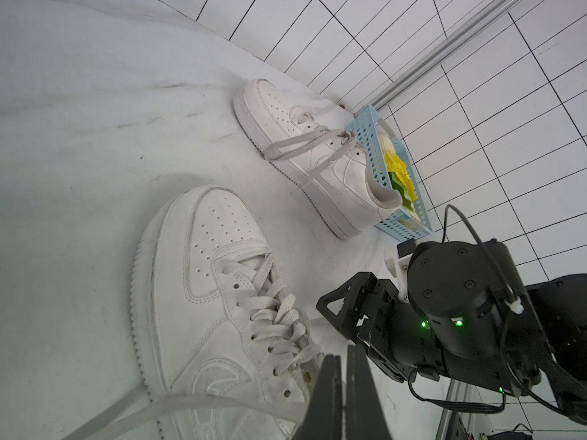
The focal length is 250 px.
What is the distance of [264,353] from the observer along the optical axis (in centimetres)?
16.1

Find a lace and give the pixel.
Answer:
(190, 402)

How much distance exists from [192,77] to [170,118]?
0.081 meters

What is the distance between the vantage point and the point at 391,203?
0.371m

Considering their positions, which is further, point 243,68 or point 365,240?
point 365,240

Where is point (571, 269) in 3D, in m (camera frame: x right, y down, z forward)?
(0.590, 0.098, 0.456)

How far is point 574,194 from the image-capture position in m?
0.448

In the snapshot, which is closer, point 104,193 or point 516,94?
point 104,193

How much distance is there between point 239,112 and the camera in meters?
0.352

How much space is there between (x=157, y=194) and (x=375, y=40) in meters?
0.529

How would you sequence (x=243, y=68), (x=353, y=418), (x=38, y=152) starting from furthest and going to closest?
(x=243, y=68) > (x=38, y=152) > (x=353, y=418)

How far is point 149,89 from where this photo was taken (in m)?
0.288

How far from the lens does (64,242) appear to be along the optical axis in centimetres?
19.5

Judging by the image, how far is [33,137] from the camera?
20.6 cm

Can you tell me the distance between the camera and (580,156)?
1.437ft

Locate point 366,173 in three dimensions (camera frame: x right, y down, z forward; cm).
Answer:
(10.8, -6.3, 35.7)

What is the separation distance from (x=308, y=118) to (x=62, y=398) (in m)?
0.342

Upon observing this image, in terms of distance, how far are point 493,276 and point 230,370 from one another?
0.168 meters
